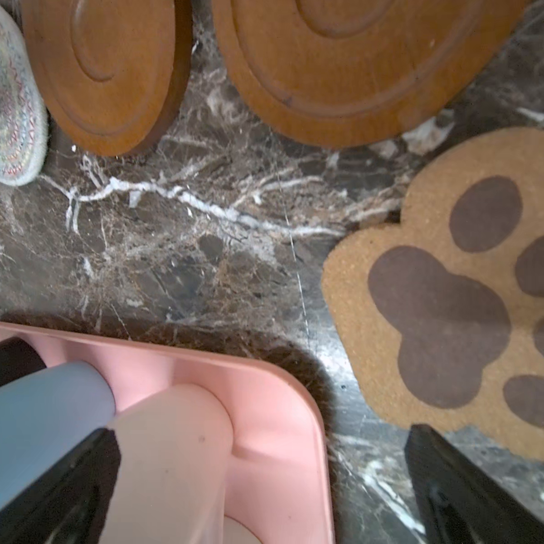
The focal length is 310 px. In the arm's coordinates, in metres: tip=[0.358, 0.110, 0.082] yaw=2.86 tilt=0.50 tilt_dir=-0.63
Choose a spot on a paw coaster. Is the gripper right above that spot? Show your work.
Paw coaster: at (510, 291)
Where the gripper would land: (322, 337)
Offset right in the image ≈ 0.069 m
Offset up in the image ≈ 0.036 m
Image right, in the arm's axes = (cos(yaw), sin(yaw)) = (cos(2.86), sin(2.86)) = (-0.961, 0.278)
Image up, in the arm's axes = (-sin(yaw), cos(yaw)) = (-0.278, -0.961)
Move = offset right · image right + offset up · image up = 0.069 · (-0.961, 0.278) + 0.036 · (-0.278, -0.961) = (-0.076, -0.015) m
New position = tip + move = (0.358, 0.110) + (-0.076, -0.015) = (0.282, 0.095) m
Length of the move = √((-0.076)² + (-0.015)²) = 0.077 m
Lined up (within 0.02 m)? 0.077 ≥ 0.02, so no
